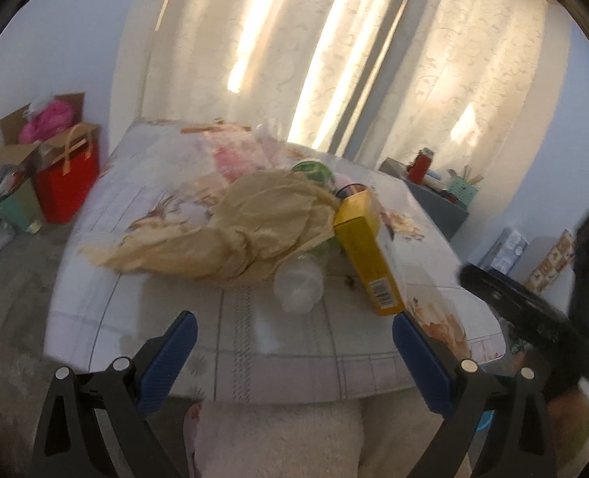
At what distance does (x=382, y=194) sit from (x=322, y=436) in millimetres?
502

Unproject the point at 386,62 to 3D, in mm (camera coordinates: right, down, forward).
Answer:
(413, -798, 818)

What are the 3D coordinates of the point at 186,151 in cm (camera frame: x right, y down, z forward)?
(-20.0, -16.4, 39.8)

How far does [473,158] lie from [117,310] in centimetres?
176.1

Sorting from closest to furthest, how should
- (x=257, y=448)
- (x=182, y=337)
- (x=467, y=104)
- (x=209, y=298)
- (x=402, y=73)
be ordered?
(x=182, y=337) < (x=257, y=448) < (x=209, y=298) < (x=402, y=73) < (x=467, y=104)

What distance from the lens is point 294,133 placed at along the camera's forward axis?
44.86 inches

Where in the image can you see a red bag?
(65,180)

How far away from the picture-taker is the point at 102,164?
86.1 centimetres

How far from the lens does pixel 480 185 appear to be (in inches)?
42.69

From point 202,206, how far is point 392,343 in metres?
0.278

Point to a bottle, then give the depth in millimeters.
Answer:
(299,285), 188 millimeters

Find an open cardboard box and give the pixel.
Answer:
[20, 141]

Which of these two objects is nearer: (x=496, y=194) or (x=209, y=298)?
(x=209, y=298)

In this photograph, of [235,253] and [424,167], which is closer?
[235,253]

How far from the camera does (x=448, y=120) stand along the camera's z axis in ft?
3.500

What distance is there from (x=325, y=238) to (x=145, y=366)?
0.518ft

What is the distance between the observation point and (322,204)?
218 millimetres

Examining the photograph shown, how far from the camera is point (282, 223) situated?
205 millimetres

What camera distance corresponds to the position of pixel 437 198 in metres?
1.059

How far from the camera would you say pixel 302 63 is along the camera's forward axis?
2.860 ft
